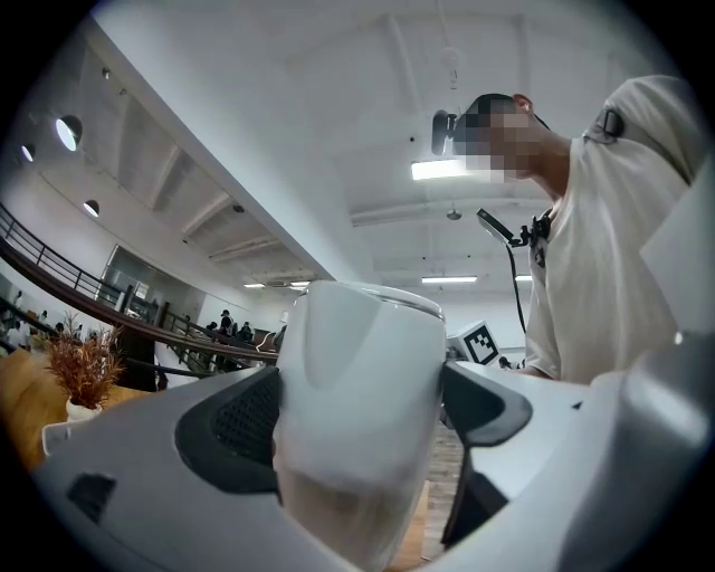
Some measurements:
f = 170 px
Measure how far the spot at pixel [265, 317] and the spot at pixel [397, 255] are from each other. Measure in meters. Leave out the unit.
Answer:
5.907
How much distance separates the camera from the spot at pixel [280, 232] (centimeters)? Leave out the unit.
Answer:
162.7
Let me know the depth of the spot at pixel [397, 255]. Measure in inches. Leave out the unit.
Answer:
159.8
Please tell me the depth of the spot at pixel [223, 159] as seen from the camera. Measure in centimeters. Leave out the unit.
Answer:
89.1
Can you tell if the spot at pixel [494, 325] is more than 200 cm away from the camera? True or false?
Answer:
true
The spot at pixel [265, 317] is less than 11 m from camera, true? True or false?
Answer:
true
